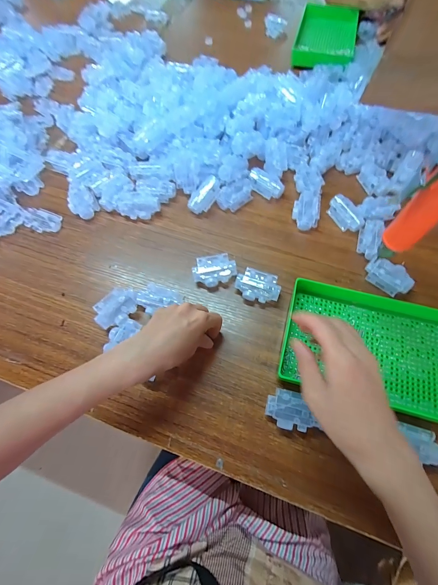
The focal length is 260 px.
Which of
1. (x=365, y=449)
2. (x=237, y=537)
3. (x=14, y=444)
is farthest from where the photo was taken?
(x=237, y=537)

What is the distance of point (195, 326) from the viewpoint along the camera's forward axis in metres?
0.31

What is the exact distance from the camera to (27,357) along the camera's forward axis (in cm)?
40.0

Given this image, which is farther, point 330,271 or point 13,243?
point 13,243

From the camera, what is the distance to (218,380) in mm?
370

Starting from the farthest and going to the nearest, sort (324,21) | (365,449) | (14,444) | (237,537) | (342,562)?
1. (324,21)
2. (342,562)
3. (237,537)
4. (14,444)
5. (365,449)

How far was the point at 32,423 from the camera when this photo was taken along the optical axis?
24.8 cm

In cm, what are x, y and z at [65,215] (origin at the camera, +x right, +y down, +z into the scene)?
(-28.1, -14.2, 50.8)

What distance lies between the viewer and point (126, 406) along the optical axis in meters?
0.36

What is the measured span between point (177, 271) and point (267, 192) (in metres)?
0.23

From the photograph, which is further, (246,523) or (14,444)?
(246,523)

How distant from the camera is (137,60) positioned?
637mm

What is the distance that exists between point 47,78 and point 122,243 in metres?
0.54

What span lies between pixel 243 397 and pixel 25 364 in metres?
0.32

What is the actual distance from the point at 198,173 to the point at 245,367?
1.148ft

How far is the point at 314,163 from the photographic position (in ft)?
1.62

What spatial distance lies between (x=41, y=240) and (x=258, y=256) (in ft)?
1.25

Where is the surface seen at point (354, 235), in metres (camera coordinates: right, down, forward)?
(0.241, -0.100, 0.452)

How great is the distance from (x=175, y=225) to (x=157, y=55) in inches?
18.25

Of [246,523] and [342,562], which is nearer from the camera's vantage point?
[246,523]

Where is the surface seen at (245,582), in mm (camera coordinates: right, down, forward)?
(34, 361, 319)

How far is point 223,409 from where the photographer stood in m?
0.35

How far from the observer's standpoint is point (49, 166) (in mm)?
552
